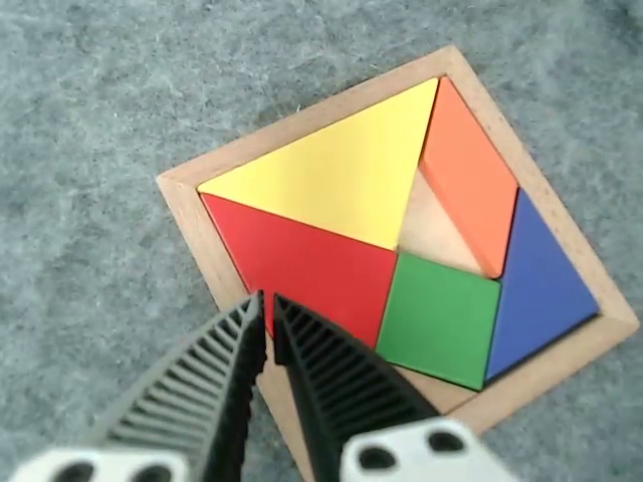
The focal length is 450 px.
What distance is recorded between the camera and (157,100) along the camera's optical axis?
195 mm

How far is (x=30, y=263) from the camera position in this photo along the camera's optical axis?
0.581ft

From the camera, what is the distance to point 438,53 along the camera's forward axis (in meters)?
0.21

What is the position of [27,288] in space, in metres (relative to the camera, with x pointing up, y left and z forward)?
(-0.017, 0.112, 0.175)

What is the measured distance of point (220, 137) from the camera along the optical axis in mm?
192

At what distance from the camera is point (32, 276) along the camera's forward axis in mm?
176

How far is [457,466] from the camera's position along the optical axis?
0.225 feet

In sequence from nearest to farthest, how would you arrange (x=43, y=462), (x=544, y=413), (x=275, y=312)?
(x=43, y=462) → (x=275, y=312) → (x=544, y=413)

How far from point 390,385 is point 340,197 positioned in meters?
0.10

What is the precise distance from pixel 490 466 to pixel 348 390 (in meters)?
0.03

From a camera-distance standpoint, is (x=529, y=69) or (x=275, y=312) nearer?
(x=275, y=312)

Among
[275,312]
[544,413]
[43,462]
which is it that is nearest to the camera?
[43,462]

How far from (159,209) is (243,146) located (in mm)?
43

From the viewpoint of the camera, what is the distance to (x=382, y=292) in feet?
0.56

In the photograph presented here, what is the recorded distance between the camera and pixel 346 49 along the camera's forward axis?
0.20 metres

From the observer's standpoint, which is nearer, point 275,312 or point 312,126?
point 275,312

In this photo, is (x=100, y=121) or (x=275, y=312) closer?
(x=275, y=312)

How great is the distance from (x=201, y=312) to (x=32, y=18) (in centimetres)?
15.2

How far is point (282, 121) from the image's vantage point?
0.19 metres

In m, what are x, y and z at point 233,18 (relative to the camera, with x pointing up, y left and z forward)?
(0.102, 0.038, 0.205)

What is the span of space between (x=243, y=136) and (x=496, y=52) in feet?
0.41

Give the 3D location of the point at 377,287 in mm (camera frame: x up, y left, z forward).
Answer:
(-16, -22, 172)

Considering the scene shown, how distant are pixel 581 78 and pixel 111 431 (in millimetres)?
233
